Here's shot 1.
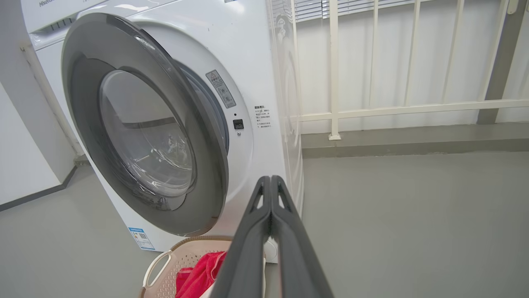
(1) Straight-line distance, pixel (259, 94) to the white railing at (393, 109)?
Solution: The 3D distance between pixel (259, 94) and the white railing at (393, 109) comes to 103.4 cm.
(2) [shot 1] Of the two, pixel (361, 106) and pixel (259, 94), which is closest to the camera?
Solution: For pixel (361, 106) versus pixel (259, 94), closer to the camera is pixel (259, 94).
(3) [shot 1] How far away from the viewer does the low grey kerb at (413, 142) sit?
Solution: The low grey kerb at (413, 142) has a depth from the camera of 109.0 cm.
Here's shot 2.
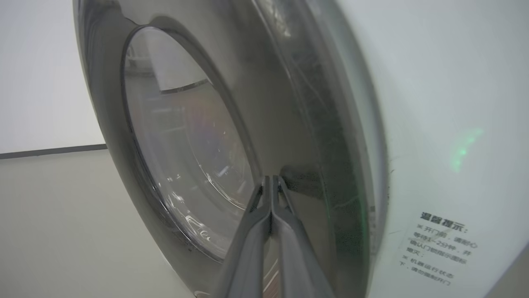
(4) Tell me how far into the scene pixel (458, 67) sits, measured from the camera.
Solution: From the viewpoint of this photo, pixel (458, 67) is 7.8 cm away.
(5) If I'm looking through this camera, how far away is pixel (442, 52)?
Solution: In this image, the depth of pixel (442, 52) is roughly 7.9 cm.
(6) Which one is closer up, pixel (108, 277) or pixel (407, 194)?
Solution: Of pixel (108, 277) and pixel (407, 194), the shallower in depth is pixel (407, 194).
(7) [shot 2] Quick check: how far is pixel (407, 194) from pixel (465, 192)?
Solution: The distance of pixel (407, 194) from pixel (465, 192) is about 2.5 cm.
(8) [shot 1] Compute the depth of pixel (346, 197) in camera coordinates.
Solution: Looking through the camera, pixel (346, 197) is about 85.6 cm away.
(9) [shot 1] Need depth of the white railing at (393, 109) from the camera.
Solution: The white railing at (393, 109) appears at a camera distance of 111.1 cm.
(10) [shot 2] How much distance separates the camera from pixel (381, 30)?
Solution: The camera is separated from pixel (381, 30) by 8.9 cm.
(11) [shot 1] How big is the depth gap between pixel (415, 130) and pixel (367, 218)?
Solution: Relative to the camera, pixel (415, 130) is deeper than pixel (367, 218) by 48.6 cm.
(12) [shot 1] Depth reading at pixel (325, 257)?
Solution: Pixel (325, 257) has a depth from the camera of 60.6 cm.
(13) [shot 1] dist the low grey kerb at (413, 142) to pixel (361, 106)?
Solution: The vector from the low grey kerb at (413, 142) to pixel (361, 106) has a length of 34.5 cm.
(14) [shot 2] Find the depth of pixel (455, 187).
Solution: Pixel (455, 187) lies at roughly 9.3 cm from the camera.
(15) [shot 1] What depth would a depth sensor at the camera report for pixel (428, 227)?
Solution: Measured from the camera, pixel (428, 227) is 64.7 cm away.
